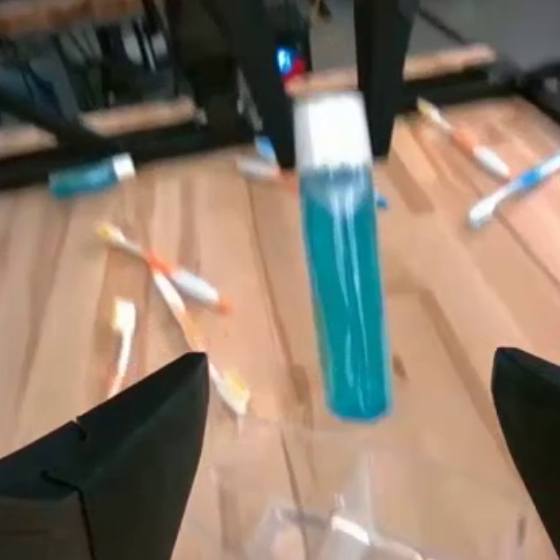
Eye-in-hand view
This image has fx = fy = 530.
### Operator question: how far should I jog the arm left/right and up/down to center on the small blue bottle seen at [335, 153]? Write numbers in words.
left zero centimetres, then up four centimetres

